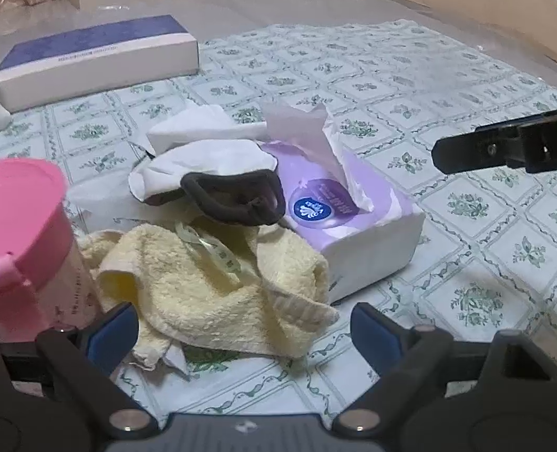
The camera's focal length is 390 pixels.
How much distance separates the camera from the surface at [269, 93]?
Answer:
approximately 54.6 centimeters
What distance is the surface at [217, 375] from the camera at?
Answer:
approximately 23.3 centimeters
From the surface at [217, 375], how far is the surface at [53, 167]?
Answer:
approximately 15.8 centimeters
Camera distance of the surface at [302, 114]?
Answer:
approximately 27.2 centimeters
